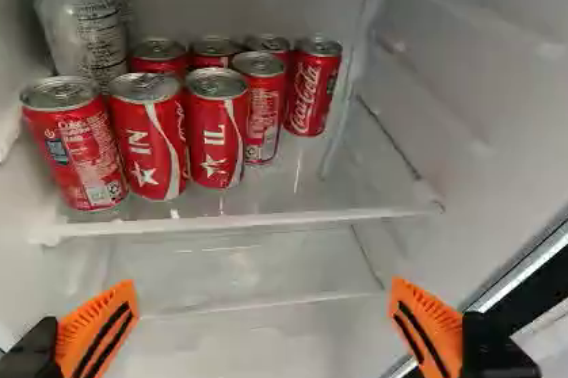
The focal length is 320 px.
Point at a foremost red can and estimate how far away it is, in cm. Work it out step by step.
Position in the image: (63, 107)
Edge pixels: (45, 158), (109, 126)
Size in pixels = √((109 - 45)² + (158 - 126)²) = 72 px
Actual size ≈ 5.5 cm
Distance from the camera = focal length · actual size / size in pixels = 320 · 5.5 / 72 = 24.4 cm
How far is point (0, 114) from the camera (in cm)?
24.2
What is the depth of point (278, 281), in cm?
50.0
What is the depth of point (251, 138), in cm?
33.9
